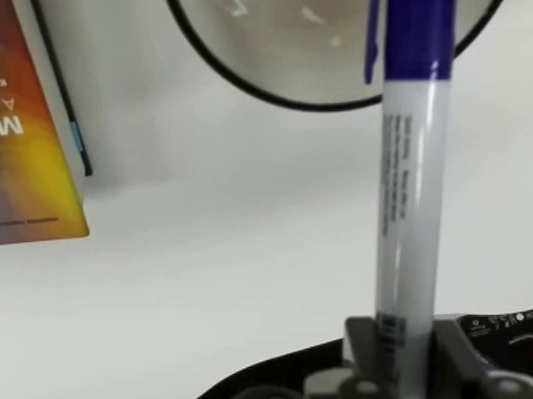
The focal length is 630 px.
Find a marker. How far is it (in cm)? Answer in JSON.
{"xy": [420, 39], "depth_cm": 13.1}
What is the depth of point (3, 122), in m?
0.229
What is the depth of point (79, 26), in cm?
25.1
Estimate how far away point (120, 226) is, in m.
0.333
